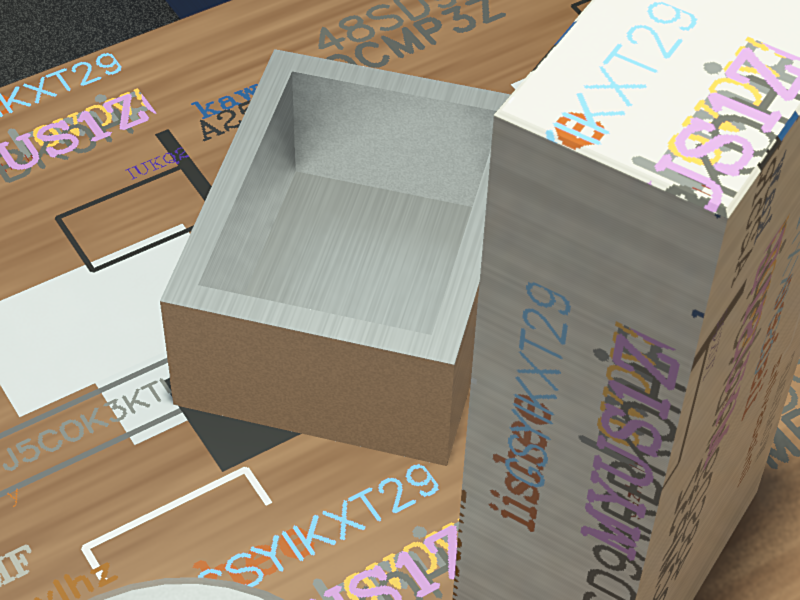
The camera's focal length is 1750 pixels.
Prompt: Say the depth of the tray located at (342, 239). Use centimetres. Answer in JSON.
Response: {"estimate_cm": 47.3}

Prompt: Say the depth of pixel (746, 513). Use centimetres. Answer in JSON.
Response: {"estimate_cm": 42.2}

Prompt: Say the depth of pixel (41, 273). Use centimetres. Answer in JSON.
Response: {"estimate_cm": 46.7}

Prompt: Say the depth of pixel (440, 557). Use centimetres. Answer in JSON.
Response: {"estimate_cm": 41.3}

Prompt: Say the depth of pixel (790, 346). Use centimetres. Answer in JSON.
Response: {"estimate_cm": 36.4}

Prompt: Say the depth of pixel (489, 355). Use centimetres. Answer in JSON.
Response: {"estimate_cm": 29.9}

Prompt: Does pixel (503, 432) appear deeper in the image than pixel (741, 187)? Answer in JSON.
Response: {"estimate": true}

